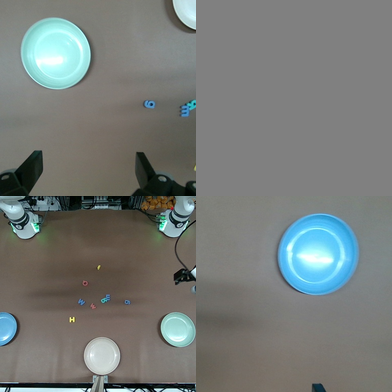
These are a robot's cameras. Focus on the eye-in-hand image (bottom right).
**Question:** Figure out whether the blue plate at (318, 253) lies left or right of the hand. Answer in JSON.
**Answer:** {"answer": "right"}

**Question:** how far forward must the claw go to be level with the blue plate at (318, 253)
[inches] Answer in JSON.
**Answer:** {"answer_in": 14.5}

